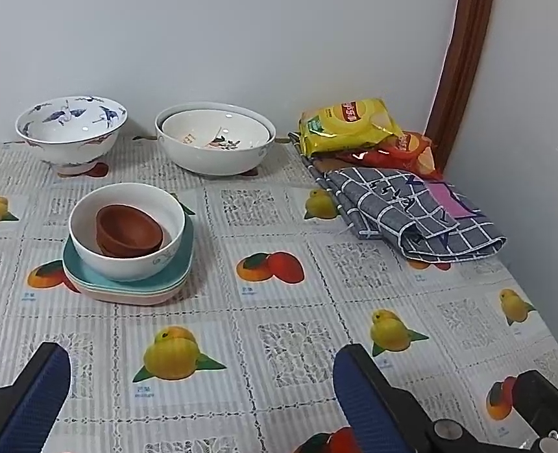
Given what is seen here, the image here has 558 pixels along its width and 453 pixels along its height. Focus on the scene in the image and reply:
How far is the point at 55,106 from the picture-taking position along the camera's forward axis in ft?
1.906

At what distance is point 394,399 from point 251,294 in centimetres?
35.5

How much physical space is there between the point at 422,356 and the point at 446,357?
3.5 centimetres

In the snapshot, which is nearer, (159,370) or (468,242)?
(159,370)

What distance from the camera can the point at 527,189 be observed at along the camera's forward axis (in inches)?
26.37

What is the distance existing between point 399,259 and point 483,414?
0.243 meters

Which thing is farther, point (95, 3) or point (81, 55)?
point (81, 55)

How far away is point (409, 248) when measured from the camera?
53.4 centimetres

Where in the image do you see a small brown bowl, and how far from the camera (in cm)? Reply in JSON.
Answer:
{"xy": [128, 230], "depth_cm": 40.6}

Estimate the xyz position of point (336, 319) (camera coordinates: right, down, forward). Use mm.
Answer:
(66, 103, 439)

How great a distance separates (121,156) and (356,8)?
51.8 cm

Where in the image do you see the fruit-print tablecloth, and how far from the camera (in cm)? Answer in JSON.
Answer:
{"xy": [189, 441], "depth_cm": 29.2}

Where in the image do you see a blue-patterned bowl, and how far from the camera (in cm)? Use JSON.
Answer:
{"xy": [71, 130], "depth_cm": 60.1}

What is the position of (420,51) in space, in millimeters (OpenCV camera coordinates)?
(317, -371, 767)

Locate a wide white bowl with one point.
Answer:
[215,146]

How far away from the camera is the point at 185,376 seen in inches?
13.44

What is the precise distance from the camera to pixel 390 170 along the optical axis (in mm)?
652

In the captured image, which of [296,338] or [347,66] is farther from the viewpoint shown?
[347,66]

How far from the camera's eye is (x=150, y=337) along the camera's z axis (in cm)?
36.6

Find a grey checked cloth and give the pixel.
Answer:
[410,208]

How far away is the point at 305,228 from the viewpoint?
21.94 inches

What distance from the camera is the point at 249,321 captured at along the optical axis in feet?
1.346
